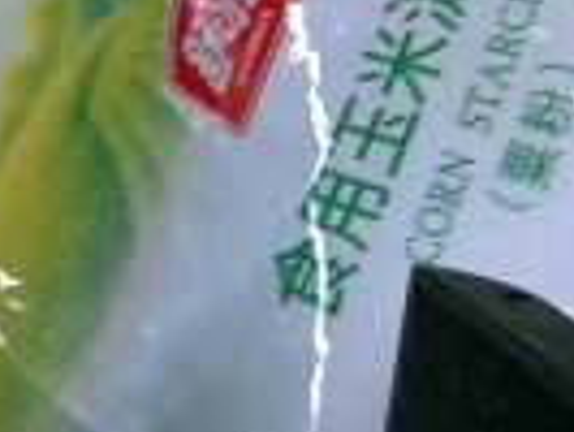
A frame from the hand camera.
(1) Estimate how far point 304,144 lies from point 369,157 in the physical scene.
Solution: 9 millimetres
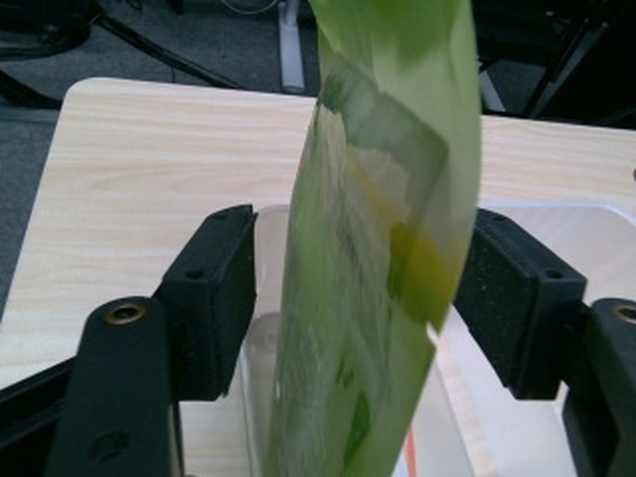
(2) Estimate how far point 229,404 lies from point 189,80 in the physical scene.
a. 621 millimetres
b. 1226 millimetres
Solution: b
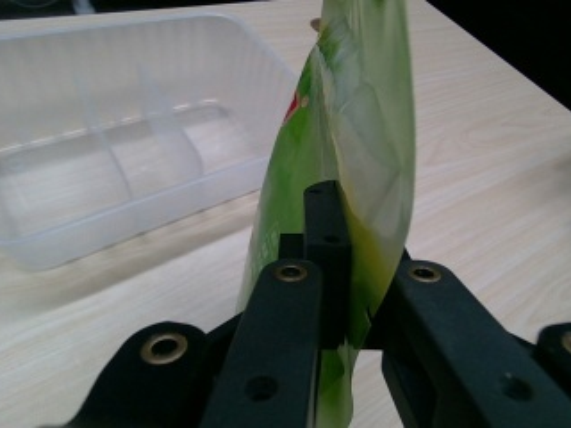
(3) Estimate how far point 27,182 lies from point 166,223 in the physical scene.
a. 187 millimetres
b. 116 millimetres
Solution: b
